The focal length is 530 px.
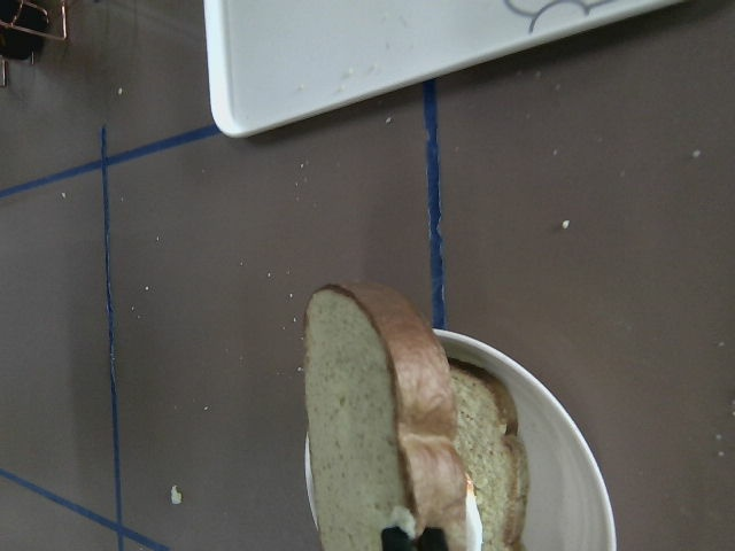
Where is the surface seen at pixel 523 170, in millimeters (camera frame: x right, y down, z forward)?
(88, -59, 304)

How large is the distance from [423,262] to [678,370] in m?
0.154

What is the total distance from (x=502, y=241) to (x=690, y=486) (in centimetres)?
15.6

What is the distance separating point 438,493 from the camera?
0.472 ft

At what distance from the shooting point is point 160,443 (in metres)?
0.529

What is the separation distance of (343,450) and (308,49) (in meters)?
0.310

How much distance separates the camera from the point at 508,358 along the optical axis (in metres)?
0.284

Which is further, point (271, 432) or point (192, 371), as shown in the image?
point (192, 371)

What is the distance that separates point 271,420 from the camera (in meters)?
0.433

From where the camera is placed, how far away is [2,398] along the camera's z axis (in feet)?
2.502

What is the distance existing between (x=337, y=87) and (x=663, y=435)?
0.970ft

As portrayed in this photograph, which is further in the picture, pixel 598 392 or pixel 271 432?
pixel 271 432

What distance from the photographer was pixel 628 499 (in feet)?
0.908

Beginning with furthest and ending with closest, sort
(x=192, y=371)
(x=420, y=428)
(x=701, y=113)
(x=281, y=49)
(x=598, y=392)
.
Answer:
1. (x=192, y=371)
2. (x=281, y=49)
3. (x=598, y=392)
4. (x=701, y=113)
5. (x=420, y=428)

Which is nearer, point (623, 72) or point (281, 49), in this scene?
point (623, 72)

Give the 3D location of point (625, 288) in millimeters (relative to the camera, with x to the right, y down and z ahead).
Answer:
(133, 8, 275)

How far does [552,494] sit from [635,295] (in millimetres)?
117

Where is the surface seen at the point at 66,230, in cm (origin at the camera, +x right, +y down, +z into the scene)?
(-35.9, -5.2, 62.9)

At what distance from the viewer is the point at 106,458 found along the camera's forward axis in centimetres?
59.2

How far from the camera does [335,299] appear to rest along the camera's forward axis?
18.8cm

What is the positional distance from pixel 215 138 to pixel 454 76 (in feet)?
0.754

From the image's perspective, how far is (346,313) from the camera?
18.2cm

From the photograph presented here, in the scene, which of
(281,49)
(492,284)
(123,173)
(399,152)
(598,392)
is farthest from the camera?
(123,173)
